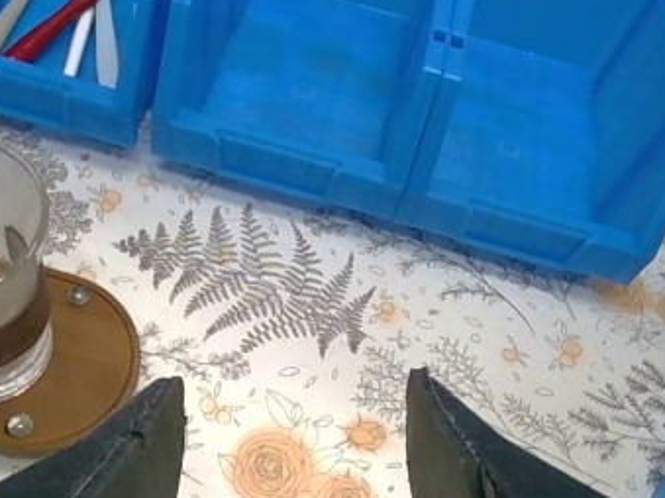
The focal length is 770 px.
i need the depth for the slim white toothbrush at (79,42)
A rough figure will do. Use a full sentence.
From the viewpoint of this photo, the slim white toothbrush at (79,42) is 0.52 m away.
i need the depth for point (377,206)
A rough figure will do. Use a full sentence.
From the viewpoint of this photo, point (377,206) is 0.47 m away.
i need the depth for point (275,267)
A rough figure will do. Use a full sentence.
From the viewpoint of this photo, point (275,267) is 0.47 m away.
i need the depth for point (102,157)
A rough figure will do. Use a full sentence.
From the viewpoint of this photo, point (102,157) is 0.49 m away.
i need the depth for point (461,483)
A rough figure will do. Use a full sentence.
From the viewpoint of this photo, point (461,483) is 0.10 m away.
i need the depth for point (352,169)
A rough figure will do. Use a full sentence.
From the viewpoint of this photo, point (352,169) is 0.45 m away.
Between point (377,206) and the slim white toothbrush at (79,42), what's the distance? A rough figure will do. Use a full sentence.
From point (377,206) to the slim white toothbrush at (79,42) it is 0.23 m.
From this vantage point, how far off is point (595,365)? A rough figure will do. Use a full sentence.
Seen from the camera, point (595,365) lies at a depth of 0.47 m.
